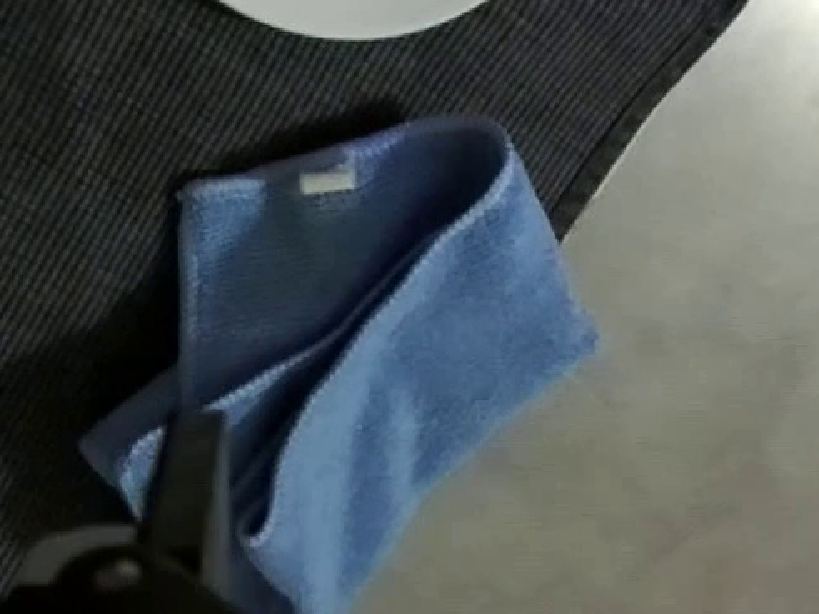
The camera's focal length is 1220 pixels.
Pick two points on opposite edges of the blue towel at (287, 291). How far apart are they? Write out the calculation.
Actual span ≈ 11.5 cm
Opposite edges: (182, 193), (464, 457)
Span in pixels = √((464 - 182)² + (457 - 193)²) = 386 px
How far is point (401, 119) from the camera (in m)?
0.350
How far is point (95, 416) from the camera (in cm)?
36.2
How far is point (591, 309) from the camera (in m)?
0.394
